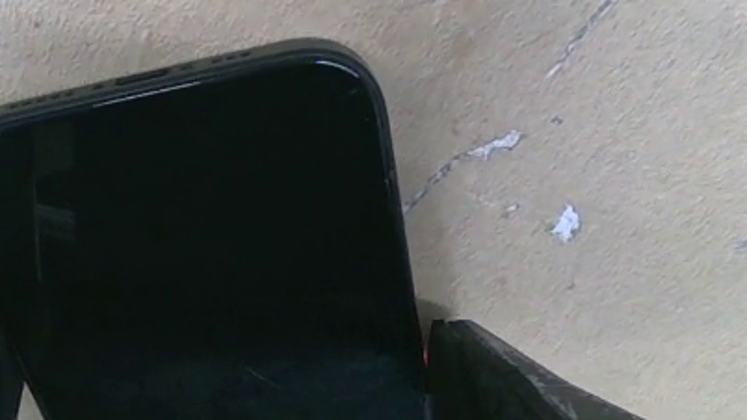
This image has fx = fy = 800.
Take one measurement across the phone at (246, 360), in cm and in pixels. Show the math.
Actual span ~ 7.2 cm
Endpoints: (34, 398), (419, 330)
Span in the image = sqrt((419 - 34)**2 + (398 - 330)**2) = 391 px
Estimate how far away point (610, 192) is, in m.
0.139
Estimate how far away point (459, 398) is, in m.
0.141
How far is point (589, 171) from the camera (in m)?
0.137
